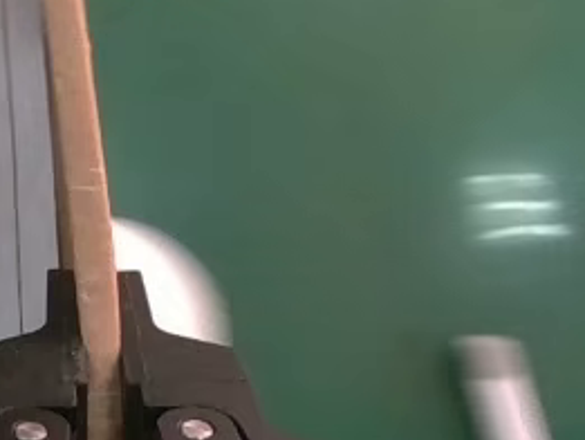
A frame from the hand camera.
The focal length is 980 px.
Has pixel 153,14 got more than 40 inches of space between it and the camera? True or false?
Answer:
False
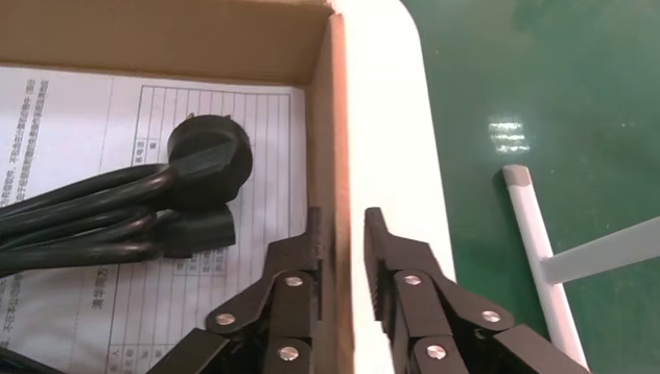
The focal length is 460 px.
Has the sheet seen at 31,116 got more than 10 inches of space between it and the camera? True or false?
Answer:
False
